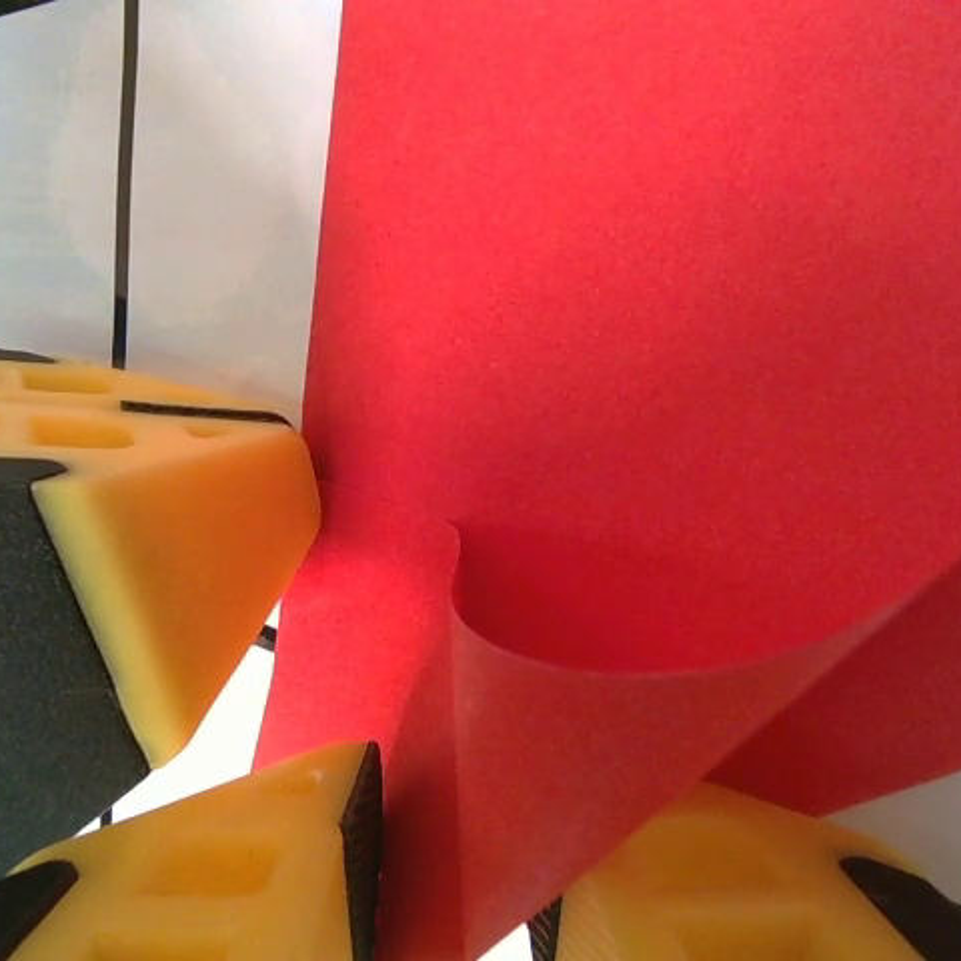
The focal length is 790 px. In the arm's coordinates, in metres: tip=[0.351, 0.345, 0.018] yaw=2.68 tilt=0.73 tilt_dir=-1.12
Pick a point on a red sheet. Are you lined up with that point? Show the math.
Red sheet: pixel (699, 299)
Going straight down, the gripper lands at: (455, 780)
Error right in the picture ≈ 0.028 m
Error up in the picture ≈ 0.053 m
Picture right, in the arm's axes = (cos(yaw), sin(yaw)) = (cos(2.68), sin(2.68)) = (-0.895, 0.445)
Picture up, in the arm's axes = (-sin(yaw), cos(yaw)) = (-0.445, -0.895)
Move = error right × picture right + error up × picture up = 0.028 × (-0.895, 0.445) + 0.053 × (-0.445, -0.895) = (-0.049, -0.035) m
Goal = tip + move = (0.351, 0.345) + (-0.049, -0.035) = (0.302, 0.310) m
Distance to move = √((-0.049)² + (-0.035)²) = 0.060 m
Lined up (within 0.02 m)? 0.060 ≥ 0.02, so no
